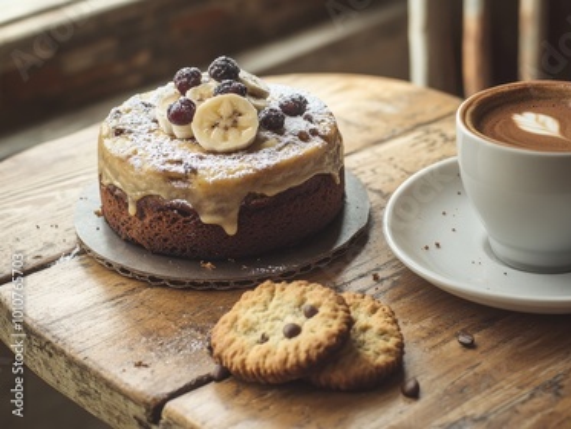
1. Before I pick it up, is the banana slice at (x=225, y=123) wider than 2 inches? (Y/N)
N
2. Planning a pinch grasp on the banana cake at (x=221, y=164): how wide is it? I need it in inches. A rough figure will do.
5 inches
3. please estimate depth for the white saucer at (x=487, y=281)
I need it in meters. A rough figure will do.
0.72 meters
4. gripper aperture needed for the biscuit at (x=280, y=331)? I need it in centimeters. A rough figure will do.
6 centimeters
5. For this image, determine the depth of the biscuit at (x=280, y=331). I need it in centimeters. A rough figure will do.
65 centimeters
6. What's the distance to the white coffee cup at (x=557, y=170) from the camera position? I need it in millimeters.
680 millimeters
